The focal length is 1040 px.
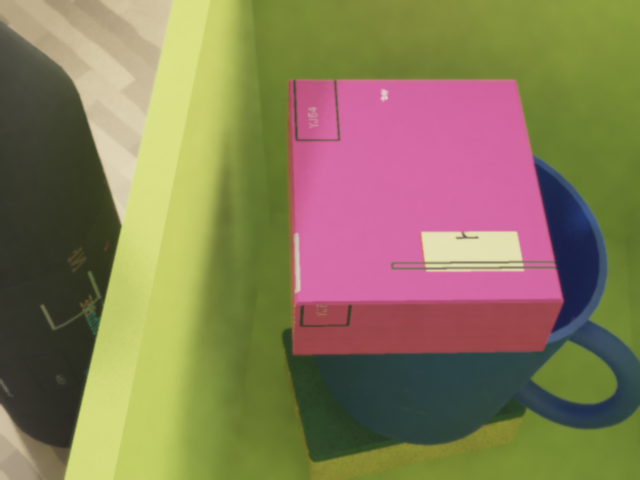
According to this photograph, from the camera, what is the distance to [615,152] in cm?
45.6

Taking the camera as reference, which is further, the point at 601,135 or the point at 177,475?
the point at 601,135

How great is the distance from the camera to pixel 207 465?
379mm

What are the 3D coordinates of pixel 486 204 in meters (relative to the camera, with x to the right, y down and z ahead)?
(0.051, -0.011, 0.320)

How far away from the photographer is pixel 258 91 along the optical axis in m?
0.441

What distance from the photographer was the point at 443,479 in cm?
45.5

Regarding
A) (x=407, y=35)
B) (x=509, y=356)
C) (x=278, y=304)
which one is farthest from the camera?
(x=278, y=304)

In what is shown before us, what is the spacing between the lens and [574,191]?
38.1 cm

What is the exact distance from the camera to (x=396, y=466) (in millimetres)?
454

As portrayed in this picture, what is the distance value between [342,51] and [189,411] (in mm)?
164

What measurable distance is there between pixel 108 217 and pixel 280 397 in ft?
0.485

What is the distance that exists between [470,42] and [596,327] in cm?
12.1

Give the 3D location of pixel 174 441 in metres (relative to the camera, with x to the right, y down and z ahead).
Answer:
(-0.043, 0.060, 0.307)

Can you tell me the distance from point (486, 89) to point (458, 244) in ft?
0.220

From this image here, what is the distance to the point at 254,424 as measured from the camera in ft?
1.536

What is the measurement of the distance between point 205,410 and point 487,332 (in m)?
0.108

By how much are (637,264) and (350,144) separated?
0.214m

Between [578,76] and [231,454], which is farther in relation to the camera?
[231,454]

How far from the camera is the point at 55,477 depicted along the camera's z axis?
0.459m

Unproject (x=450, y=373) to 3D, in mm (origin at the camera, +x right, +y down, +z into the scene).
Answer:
(45, 46, 358)

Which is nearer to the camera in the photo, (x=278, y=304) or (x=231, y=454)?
(x=231, y=454)

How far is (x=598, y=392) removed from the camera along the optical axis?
475 millimetres

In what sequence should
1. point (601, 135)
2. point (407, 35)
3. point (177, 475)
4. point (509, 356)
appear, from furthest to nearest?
point (601, 135) → point (407, 35) → point (509, 356) → point (177, 475)
